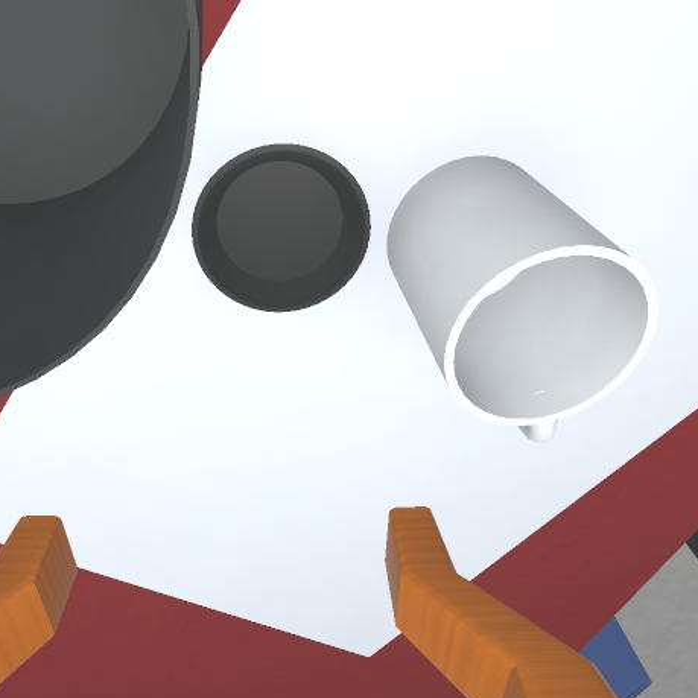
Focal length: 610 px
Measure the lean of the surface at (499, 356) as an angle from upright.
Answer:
0°
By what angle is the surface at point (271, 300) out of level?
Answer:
54°
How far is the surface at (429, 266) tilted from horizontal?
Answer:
90°
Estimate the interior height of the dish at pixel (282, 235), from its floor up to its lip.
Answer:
0.010 m
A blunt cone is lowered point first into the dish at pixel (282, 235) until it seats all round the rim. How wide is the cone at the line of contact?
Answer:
0.065 m
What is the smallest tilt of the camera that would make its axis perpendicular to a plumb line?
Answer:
54°
